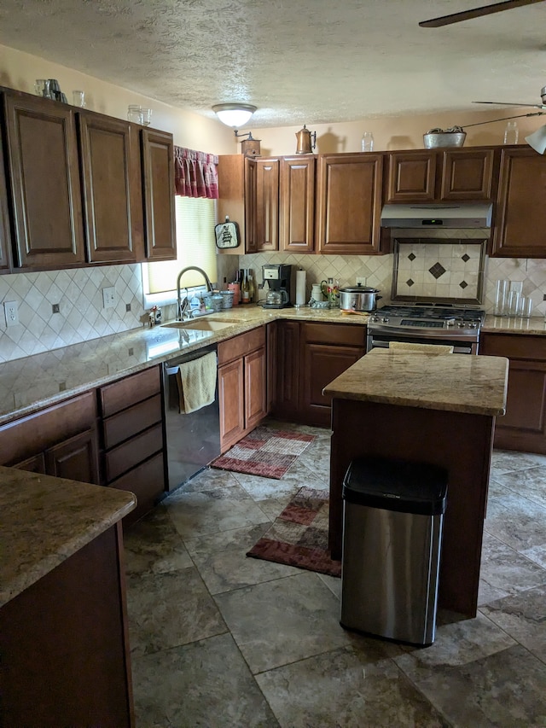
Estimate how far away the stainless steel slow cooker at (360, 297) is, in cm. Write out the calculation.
Edge pixels: (339, 293), (381, 297)
Real size ≈ 35.6 cm
Size in pixels = sqrt((381 - 339)^2 + (297 - 293)^2) = 42 px
Focal length ≈ 550 px
Distance from the camera = focal length * real size / size in pixels = 550 * 35.6 / 42 = 466.2 cm
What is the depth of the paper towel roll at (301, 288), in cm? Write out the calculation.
Edge pixels: (301, 269), (300, 307)
Real size ≈ 34.7 cm
Size in pixels = sqrt((301 - 300)^2 + (307 - 269)^2) = 38 px
Distance from the camera = focal length * real size / size in pixels = 550 * 34.7 / 38 = 502.2 cm
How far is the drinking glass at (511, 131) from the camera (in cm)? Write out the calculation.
Edge pixels: (512, 121), (510, 145)
Real size ≈ 18.0 cm
Size in pixels = sqrt((512 - 510)^2 + (145 - 121)^2) = 24 px
Distance from the camera = focal length * real size / size in pixels = 550 * 18.0 / 24 = 412.5 cm
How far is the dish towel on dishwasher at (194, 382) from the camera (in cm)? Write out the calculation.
Edge pixels: (214, 351), (181, 413)
Real size ≈ 44.0 cm
Size in pixels = sqrt((214 - 181)^2 + (413 - 351)^2) = 70 px
Distance from the camera = focal length * real size / size in pixels = 550 * 44.0 / 70 = 345.7 cm
